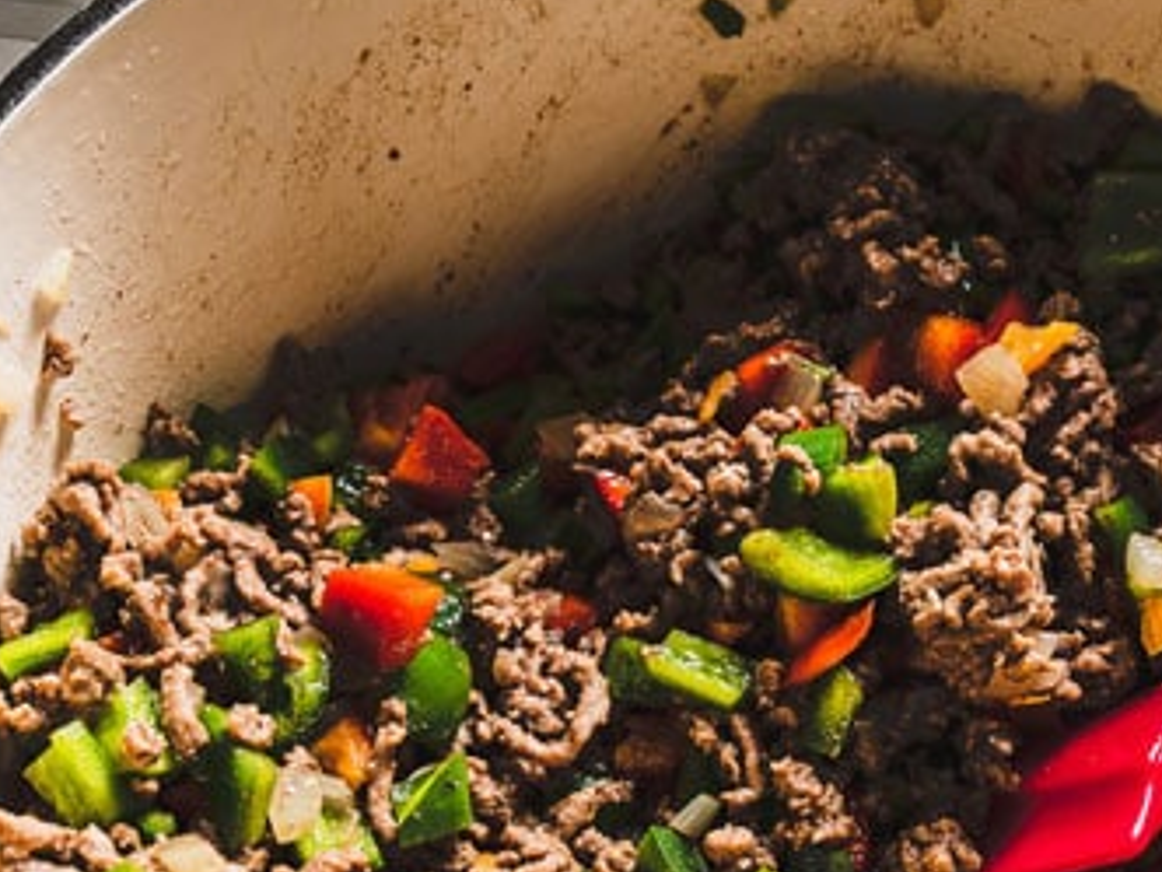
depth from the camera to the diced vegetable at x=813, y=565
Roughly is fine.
About 46 centimeters.
